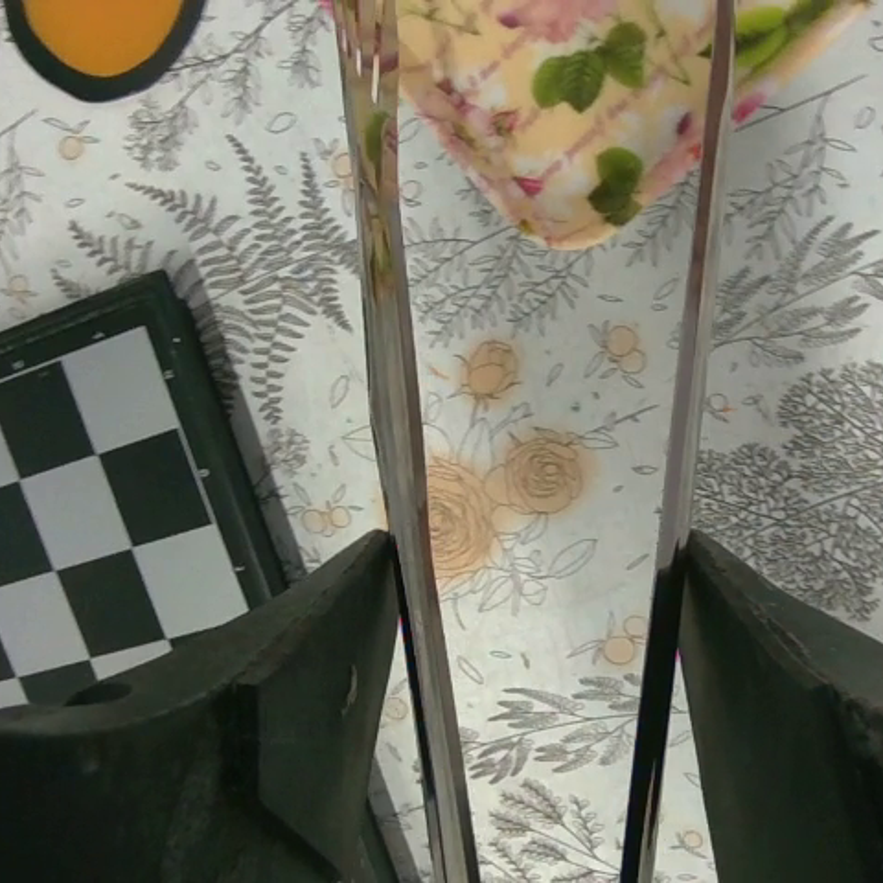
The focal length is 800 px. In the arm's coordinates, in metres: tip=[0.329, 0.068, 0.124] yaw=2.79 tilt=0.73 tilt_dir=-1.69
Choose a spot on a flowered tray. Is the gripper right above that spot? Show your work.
Flowered tray: at (556, 83)
Spot straight below the gripper: (612, 448)
Offset right in the image ≈ -0.016 m
Offset up in the image ≈ 0.114 m
Image right, in the arm's axes = (cos(yaw), sin(yaw)) = (cos(2.79), sin(2.79)) = (-0.939, 0.344)
Image up, in the arm's axes = (-sin(yaw), cos(yaw)) = (-0.344, -0.939)
Move = offset right × image right + offset up × image up = -0.016 × (-0.939, 0.344) + 0.114 × (-0.344, -0.939) = (-0.024, -0.113) m
New position = tip + move = (0.329, 0.068) + (-0.024, -0.113) = (0.305, -0.045) m
Length of the move = √((-0.024)² + (-0.113)²) = 0.116 m
Lined up (within 0.02 m)? 0.116 ≥ 0.02, so no
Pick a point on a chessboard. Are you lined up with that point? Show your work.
Chessboard: at (8, 534)
Spot straight below the gripper: (612, 448)
Offset right in the image ≈ -0.221 m
Offset up in the image ≈ -0.034 m
Image right, in the arm's axes = (cos(yaw), sin(yaw)) = (cos(2.79), sin(2.79)) = (-0.939, 0.344)
Image up, in the arm's axes = (-sin(yaw), cos(yaw)) = (-0.344, -0.939)
Move = offset right × image right + offset up × image up = -0.221 × (-0.939, 0.344) + (-0.034) × (-0.344, -0.939) = (0.219, -0.044) m
New position = tip + move = (0.329, 0.068) + (0.219, -0.044) = (0.548, 0.024) m
Length of the move = √(0.219² + (-0.044)²) = 0.223 m
Lined up (within 0.02 m)? 0.223 ≥ 0.02, so no
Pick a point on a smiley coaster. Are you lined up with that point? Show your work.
Smiley coaster: at (100, 46)
Spot straight below the gripper: (612, 448)
Offset right in the image ≈ -0.176 m
Offset up in the image ≈ 0.137 m
Image right, in the arm's axes = (cos(yaw), sin(yaw)) = (cos(2.79), sin(2.79)) = (-0.939, 0.344)
Image up, in the arm's axes = (-sin(yaw), cos(yaw)) = (-0.344, -0.939)
Move = offset right × image right + offset up × image up = -0.176 × (-0.939, 0.344) + 0.137 × (-0.344, -0.939) = (0.118, -0.189) m
New position = tip + move = (0.329, 0.068) + (0.118, -0.189) = (0.447, -0.121) m
Length of the move = √(0.118² + (-0.189)²) = 0.223 m
Lined up (within 0.02 m)? 0.223 ≥ 0.02, so no
